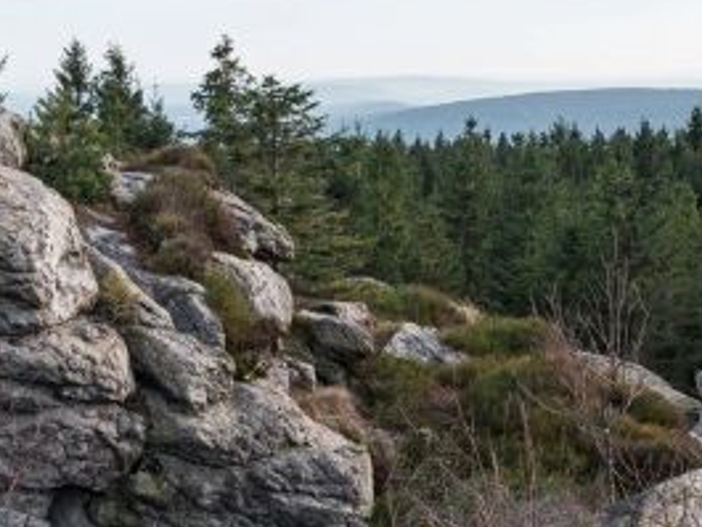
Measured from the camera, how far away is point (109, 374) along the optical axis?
18165 millimetres

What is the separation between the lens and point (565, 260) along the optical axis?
46.0 m

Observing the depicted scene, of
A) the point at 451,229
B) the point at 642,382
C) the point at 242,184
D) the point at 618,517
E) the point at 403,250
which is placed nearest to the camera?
the point at 618,517

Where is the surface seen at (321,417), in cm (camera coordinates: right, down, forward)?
(-51, 263, 2153)

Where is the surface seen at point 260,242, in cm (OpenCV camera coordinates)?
(-190, -46, 2623)

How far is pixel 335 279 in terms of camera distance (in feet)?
104

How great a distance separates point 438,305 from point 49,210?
46.5 feet

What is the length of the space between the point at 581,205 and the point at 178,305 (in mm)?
33431

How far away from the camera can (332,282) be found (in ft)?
103

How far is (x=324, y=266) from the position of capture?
32.4 m

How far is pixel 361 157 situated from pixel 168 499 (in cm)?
3950

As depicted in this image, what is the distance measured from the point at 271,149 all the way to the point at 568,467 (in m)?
15.0

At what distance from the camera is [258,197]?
33527 mm

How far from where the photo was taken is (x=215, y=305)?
21.8m

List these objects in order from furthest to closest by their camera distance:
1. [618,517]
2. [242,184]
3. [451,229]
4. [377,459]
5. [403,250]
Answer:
[451,229] → [403,250] → [242,184] → [377,459] → [618,517]

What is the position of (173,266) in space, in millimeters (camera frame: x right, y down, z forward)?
(-3248, 39, 22784)

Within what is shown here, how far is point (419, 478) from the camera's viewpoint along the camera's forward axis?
20800 millimetres

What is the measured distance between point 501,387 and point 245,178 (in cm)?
1176

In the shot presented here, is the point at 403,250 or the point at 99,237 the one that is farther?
the point at 403,250

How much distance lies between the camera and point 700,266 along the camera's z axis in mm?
45568

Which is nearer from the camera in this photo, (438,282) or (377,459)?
(377,459)

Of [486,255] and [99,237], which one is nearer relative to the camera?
[99,237]

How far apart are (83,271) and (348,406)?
577 centimetres
